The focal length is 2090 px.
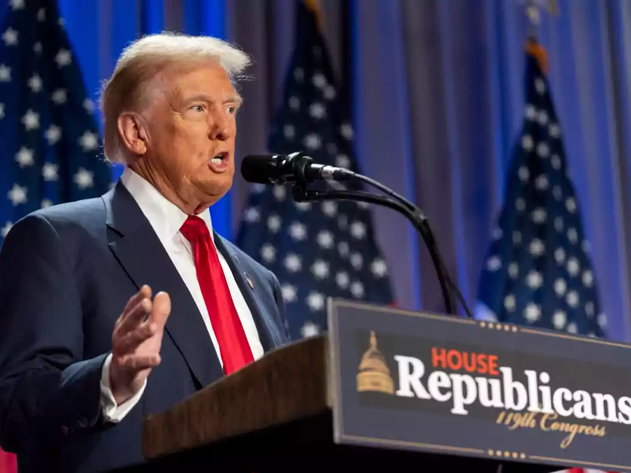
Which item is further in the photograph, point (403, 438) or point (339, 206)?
point (339, 206)

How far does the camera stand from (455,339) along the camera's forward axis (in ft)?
8.30

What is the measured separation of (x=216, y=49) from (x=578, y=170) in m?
5.21

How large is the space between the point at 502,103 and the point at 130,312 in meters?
6.75

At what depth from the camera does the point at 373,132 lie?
8.49m

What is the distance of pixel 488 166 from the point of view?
29.2 ft

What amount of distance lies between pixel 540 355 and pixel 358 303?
14.3 inches

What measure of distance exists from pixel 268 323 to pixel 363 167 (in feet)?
13.7

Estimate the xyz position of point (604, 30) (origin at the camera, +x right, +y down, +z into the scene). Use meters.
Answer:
(1.36, -0.97, 9.84)

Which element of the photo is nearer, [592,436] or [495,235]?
[592,436]

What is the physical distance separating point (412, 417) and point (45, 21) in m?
4.79

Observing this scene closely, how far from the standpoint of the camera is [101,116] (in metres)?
7.12

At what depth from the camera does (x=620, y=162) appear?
9.64 metres

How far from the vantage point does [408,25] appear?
894 cm

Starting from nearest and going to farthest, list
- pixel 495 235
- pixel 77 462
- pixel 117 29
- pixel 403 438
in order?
pixel 403 438 → pixel 77 462 → pixel 117 29 → pixel 495 235

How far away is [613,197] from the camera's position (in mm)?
9476

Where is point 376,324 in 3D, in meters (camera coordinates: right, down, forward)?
(0.07, 0.10, 2.42)

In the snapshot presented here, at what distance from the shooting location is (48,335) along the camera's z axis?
3326 millimetres

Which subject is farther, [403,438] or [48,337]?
[48,337]

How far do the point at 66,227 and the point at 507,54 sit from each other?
5717mm

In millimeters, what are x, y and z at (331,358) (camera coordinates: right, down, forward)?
(18, 135, 2315)

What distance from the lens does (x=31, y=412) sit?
10.0 feet

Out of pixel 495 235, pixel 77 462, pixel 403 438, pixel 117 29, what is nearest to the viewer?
pixel 403 438
